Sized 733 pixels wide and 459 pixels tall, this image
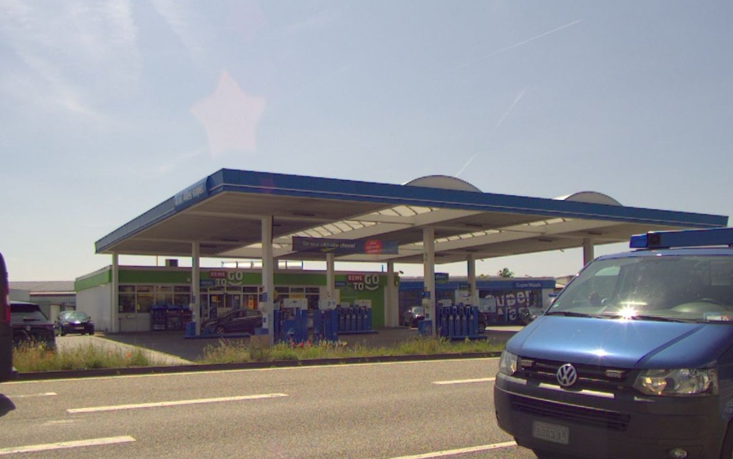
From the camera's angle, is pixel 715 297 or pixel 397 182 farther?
pixel 397 182

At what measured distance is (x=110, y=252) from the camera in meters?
36.7

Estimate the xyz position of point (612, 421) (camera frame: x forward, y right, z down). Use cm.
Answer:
(574, 204, 155)

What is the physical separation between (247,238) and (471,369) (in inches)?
1227

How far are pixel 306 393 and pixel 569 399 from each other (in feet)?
12.0

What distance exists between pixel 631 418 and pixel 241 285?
37.6 metres

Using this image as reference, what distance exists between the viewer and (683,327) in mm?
5783

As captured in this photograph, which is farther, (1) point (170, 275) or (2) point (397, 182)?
(1) point (170, 275)

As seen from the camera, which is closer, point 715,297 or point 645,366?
point 645,366

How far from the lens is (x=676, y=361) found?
568 cm

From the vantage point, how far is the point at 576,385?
6.20 meters

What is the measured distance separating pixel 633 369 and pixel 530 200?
73.2 ft

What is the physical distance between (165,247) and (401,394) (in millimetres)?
40950

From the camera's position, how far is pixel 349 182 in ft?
74.9

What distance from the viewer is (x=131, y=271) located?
124ft

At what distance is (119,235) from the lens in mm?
36870

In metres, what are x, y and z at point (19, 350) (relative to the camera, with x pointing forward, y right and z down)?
(7.81, -4.41, 1.45)

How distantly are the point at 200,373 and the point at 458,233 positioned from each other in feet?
101

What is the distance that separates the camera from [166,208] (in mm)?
26977

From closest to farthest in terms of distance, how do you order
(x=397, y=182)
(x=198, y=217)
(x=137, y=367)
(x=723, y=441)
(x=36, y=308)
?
1. (x=723, y=441)
2. (x=36, y=308)
3. (x=137, y=367)
4. (x=397, y=182)
5. (x=198, y=217)

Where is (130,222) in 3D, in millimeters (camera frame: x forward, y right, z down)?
(30711, -11367, -382)

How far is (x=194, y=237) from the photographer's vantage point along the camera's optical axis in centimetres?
3328

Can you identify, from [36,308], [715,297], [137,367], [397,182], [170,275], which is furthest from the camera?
[170,275]
